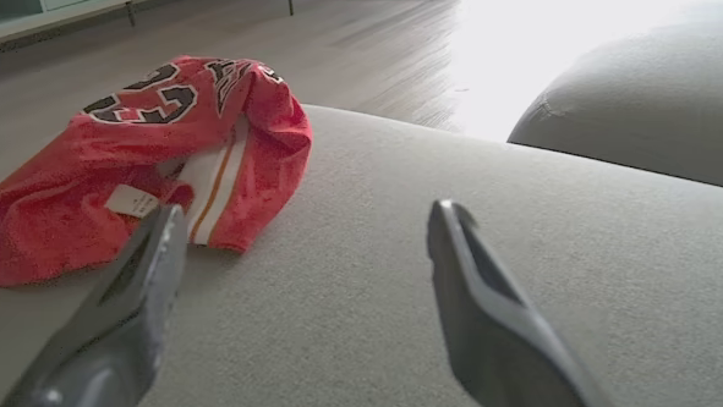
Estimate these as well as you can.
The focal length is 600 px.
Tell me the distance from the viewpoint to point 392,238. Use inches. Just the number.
14.0
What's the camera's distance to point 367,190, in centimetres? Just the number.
40.8
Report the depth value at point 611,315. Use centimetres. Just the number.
29.6
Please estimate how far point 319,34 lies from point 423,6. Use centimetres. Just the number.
44.4
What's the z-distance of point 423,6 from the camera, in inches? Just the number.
85.6
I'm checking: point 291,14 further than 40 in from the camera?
yes
